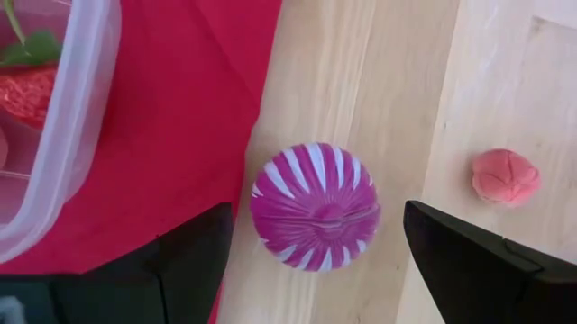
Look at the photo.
The separation between the fingertips and the pink ball at (506,175) measures 4.1 inches.
The horizontal offset in the image from the tool tip to the red fruit at (27,85) is 4.0 inches to the left.
The axial distance from the jaws to the red fruit at (27,85) is 0.3 inches.
